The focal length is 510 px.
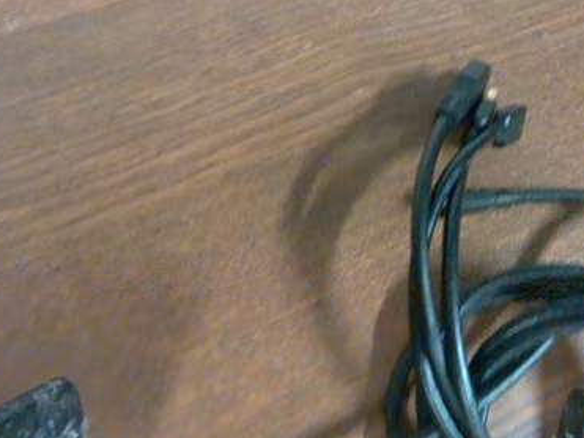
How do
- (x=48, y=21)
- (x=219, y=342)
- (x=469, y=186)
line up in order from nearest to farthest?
(x=219, y=342) < (x=469, y=186) < (x=48, y=21)

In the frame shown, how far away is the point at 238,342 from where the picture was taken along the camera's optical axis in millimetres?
194

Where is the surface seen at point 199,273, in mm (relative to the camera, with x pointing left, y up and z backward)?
(36, -21, -204)

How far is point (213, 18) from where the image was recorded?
24.7cm

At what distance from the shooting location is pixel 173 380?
0.622ft

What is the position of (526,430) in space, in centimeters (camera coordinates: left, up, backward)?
(-8.7, -7.8, -18.0)

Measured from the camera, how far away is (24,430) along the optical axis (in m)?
0.078

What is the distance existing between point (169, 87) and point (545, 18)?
186mm

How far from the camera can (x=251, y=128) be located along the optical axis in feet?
0.742

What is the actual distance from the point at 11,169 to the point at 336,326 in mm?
149

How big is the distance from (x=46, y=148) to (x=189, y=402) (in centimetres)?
12.2

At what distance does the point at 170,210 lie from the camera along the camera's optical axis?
0.699ft

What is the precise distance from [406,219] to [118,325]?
12.0 centimetres

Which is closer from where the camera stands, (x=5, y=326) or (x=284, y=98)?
(x=5, y=326)

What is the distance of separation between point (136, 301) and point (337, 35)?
0.150 meters

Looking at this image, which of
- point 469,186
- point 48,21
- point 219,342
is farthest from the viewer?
point 48,21

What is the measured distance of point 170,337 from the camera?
7.68 inches

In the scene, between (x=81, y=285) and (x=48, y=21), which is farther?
(x=48, y=21)

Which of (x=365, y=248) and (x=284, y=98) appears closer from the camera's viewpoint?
(x=365, y=248)

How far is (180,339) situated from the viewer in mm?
195

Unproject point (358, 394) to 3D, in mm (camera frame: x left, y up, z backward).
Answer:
(-25, -65, -186)

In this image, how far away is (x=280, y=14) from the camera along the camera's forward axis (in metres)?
0.247

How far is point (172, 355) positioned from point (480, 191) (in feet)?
0.443
